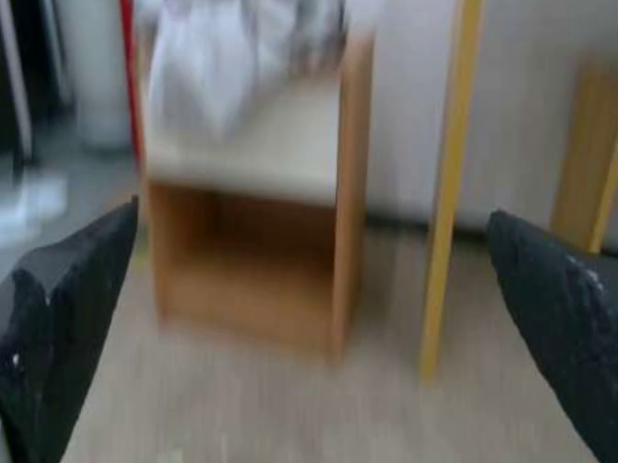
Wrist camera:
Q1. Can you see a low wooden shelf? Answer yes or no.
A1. Yes

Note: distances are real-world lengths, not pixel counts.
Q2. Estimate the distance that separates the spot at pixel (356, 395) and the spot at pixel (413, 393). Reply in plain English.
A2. ~10.4 cm

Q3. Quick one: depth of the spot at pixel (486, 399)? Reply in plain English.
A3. 83.4 cm or so.

